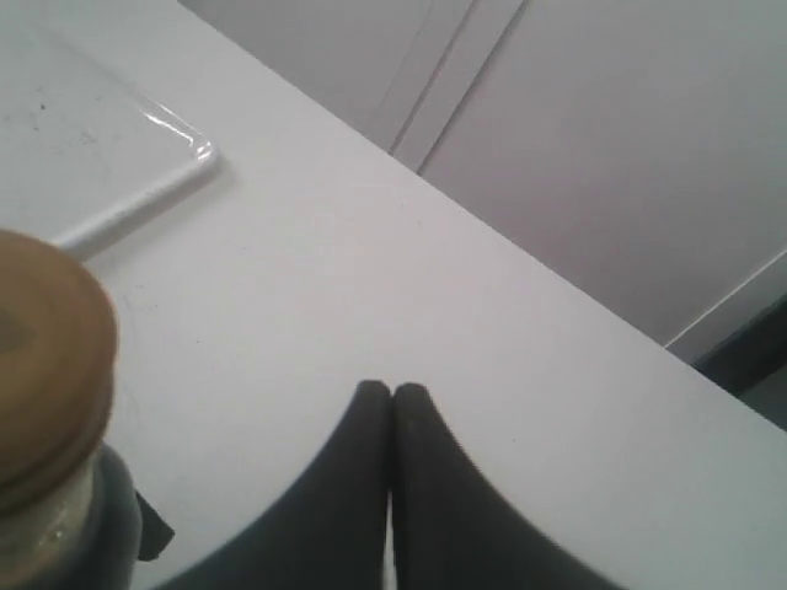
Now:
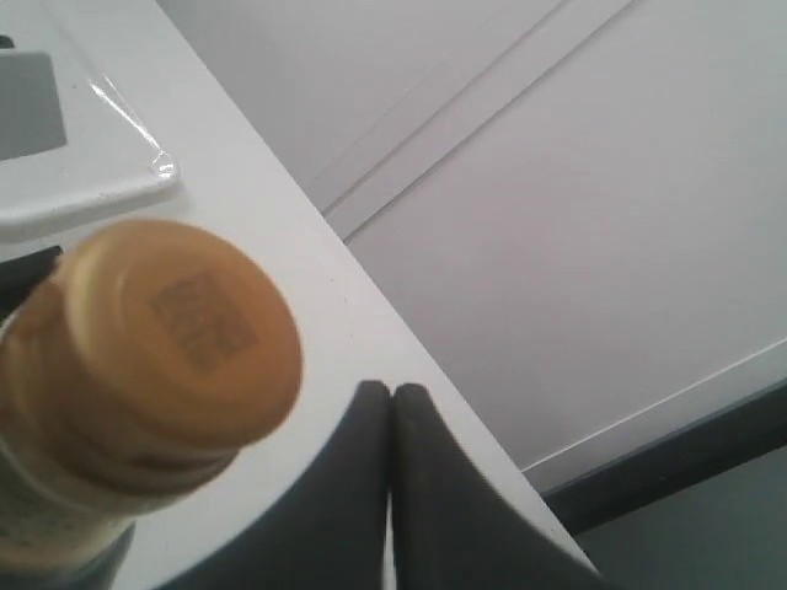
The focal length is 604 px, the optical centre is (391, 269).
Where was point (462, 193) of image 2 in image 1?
[528, 71]
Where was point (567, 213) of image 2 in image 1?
[650, 51]
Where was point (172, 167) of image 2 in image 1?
[210, 145]
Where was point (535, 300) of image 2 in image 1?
[640, 158]
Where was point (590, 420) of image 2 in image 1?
[739, 267]
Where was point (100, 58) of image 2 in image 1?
[115, 64]
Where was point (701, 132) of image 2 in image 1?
out of view
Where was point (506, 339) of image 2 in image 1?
[619, 210]
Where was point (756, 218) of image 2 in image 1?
out of view
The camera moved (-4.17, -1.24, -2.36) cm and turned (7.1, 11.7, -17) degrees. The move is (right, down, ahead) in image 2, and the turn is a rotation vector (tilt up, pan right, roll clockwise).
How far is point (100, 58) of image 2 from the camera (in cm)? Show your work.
Match in image 1: (115, 64)
Lens distortion: small
Corrected for the turn = (115, 64) rotated by (-7.1, -11.7, 17) degrees = (37, 32)
Parallax in x = 37 - 100 = -63 px
Pixels from centre = 37 - 391 = -354 px
Depth = (focal length * move right - pixels from centre * move ahead) / parallax = (604 * (-4.17) - (-354) * (-2.36)) / (-63) = (-2518.68 - 835.44) / (-63) = -3354.12 / (-63) = 53.2 cm
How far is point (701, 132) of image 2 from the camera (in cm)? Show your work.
Match in image 1: out of view, so can't triangulate
Estimated depth ≈ 84.5 cm
